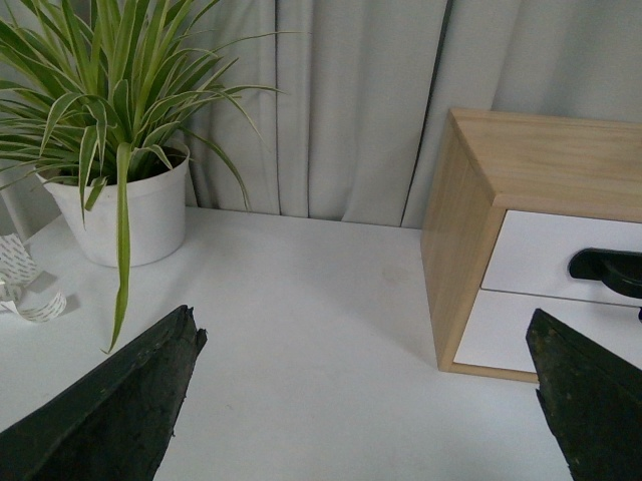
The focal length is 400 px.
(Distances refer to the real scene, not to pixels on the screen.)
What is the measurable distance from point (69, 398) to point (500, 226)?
315mm

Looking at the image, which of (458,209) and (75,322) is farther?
(75,322)

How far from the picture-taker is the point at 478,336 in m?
0.385

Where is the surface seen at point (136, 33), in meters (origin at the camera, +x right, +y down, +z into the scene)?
(-0.197, -0.227, 0.424)

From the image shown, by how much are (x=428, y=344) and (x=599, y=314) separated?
172 mm

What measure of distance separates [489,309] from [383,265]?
0.763 feet

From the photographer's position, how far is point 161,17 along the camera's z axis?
1.422 ft

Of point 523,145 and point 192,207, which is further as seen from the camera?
point 192,207

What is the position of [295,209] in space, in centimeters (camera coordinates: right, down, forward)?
(-4.3, -6.1, 67.5)

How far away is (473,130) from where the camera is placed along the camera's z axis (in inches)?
17.62

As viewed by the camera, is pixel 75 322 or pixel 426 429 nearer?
pixel 426 429

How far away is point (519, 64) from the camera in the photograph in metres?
0.509

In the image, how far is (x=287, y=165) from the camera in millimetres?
620

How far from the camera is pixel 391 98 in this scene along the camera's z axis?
0.536 m

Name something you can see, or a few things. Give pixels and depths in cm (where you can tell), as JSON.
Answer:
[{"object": "potted spider plant", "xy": [111, 151]}, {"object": "drawer", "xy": [547, 251], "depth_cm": 32.3}, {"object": "white table", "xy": [301, 331], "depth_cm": 46.9}]

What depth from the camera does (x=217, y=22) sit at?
19.85 inches

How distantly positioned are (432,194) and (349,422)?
13.31 inches

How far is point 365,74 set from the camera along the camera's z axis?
0.533m
